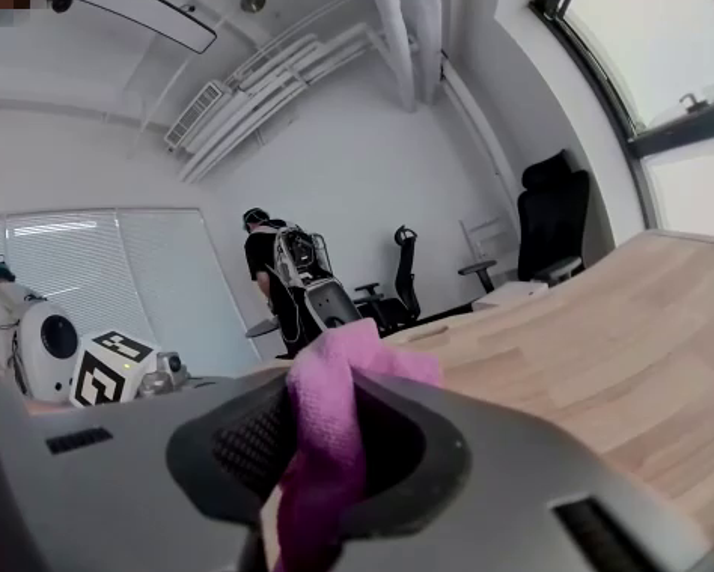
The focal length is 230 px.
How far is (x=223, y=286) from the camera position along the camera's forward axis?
2474 mm

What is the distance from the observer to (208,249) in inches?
94.38

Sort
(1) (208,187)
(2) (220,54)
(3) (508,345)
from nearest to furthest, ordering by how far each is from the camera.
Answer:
(3) (508,345) < (2) (220,54) < (1) (208,187)

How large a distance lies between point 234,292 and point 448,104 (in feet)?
10.17

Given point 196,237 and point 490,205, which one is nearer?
point 490,205

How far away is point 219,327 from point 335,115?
264.7 centimetres

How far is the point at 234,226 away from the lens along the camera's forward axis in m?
2.58

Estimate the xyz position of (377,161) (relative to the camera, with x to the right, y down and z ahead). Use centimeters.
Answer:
(21.9, -117.0, 197.9)

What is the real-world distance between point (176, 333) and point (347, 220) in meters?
2.05

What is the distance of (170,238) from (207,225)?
0.55m

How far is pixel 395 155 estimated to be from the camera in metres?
1.92

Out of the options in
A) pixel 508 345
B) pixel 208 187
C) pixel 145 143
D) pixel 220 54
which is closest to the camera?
pixel 508 345

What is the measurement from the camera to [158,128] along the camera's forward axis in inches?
71.06

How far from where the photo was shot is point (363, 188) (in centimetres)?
207.8

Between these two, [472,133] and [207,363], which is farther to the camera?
[207,363]

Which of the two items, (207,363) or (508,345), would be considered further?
(207,363)

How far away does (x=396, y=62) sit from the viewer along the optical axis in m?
1.11

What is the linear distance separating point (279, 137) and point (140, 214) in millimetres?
1779

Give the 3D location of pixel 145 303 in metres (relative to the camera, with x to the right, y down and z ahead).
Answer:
(-1.946, 0.224, 1.601)

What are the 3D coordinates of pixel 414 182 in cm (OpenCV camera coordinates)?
(54.9, -92.4, 194.3)

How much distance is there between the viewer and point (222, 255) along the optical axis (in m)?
2.54

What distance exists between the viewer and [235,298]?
257.9cm

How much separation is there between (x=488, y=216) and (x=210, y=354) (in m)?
3.01
